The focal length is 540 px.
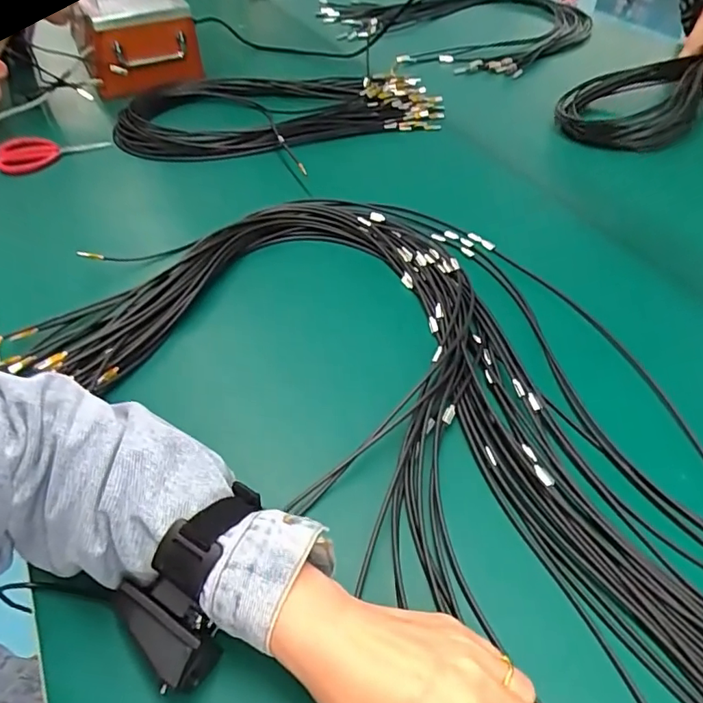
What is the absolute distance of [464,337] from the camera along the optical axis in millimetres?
466

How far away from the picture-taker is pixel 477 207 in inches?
35.25

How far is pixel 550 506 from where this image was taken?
0.38 m

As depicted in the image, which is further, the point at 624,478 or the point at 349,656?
the point at 624,478

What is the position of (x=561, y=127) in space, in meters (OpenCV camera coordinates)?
(0.316, -0.337, 0.810)

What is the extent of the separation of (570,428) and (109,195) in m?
0.68

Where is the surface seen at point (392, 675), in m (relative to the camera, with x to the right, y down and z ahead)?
(0.020, 0.154, 0.257)

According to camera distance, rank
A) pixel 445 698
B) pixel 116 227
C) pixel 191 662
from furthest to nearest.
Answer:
pixel 116 227 > pixel 191 662 > pixel 445 698

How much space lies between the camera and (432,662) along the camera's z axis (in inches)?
10.31

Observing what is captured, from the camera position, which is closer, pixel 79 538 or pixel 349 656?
pixel 349 656

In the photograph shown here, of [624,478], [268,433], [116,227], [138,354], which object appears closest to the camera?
[624,478]

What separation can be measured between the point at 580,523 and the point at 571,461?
0.05 m

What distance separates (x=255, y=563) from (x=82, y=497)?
0.11m

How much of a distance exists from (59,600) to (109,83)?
32.11 inches

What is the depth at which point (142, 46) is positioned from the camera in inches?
33.42

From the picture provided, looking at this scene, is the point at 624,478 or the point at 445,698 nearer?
the point at 445,698

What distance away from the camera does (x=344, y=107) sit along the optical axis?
85.8 cm

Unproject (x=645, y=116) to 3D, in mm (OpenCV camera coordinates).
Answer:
(410, -329, 751)

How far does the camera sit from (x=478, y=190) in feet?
2.86

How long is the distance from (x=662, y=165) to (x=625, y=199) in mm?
66

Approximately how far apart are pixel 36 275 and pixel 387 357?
54.4 centimetres

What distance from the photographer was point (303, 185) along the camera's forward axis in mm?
719

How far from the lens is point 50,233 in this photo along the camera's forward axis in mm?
754
